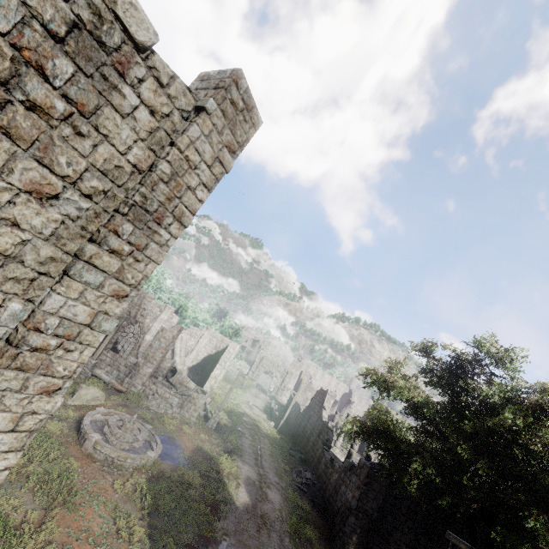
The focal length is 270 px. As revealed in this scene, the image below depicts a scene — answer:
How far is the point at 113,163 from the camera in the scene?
15.7 ft

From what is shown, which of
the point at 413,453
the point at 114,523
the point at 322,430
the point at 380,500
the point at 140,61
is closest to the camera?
the point at 140,61

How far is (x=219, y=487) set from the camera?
14594 mm

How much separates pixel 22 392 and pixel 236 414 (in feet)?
88.1

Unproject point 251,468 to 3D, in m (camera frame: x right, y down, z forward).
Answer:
(-1.53, 13.11, 18.52)

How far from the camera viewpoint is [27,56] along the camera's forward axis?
357 cm

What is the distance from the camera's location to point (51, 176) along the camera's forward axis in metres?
4.16

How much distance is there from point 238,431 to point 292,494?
729 centimetres

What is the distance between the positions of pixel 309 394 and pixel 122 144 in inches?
1818

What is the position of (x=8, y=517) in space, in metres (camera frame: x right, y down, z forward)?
(-7.58, 6.92, 7.82)

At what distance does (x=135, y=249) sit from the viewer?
5.32 meters

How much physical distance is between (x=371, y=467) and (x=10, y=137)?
66.5 feet

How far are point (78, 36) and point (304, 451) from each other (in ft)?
105

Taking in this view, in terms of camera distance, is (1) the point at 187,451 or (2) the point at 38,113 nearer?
(2) the point at 38,113

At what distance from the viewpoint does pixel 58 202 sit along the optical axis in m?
4.35

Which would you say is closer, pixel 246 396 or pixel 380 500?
pixel 380 500

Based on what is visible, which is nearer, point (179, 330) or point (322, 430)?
point (179, 330)

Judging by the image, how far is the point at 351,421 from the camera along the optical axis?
1387 cm

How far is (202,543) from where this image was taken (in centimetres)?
1055

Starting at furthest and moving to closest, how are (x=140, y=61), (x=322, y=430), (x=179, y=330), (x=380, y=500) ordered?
1. (x=322, y=430)
2. (x=179, y=330)
3. (x=380, y=500)
4. (x=140, y=61)

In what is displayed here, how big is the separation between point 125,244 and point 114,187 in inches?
40.0

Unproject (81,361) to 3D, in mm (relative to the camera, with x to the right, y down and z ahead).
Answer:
(-3667, 1650, 5203)

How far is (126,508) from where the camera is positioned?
1017 centimetres
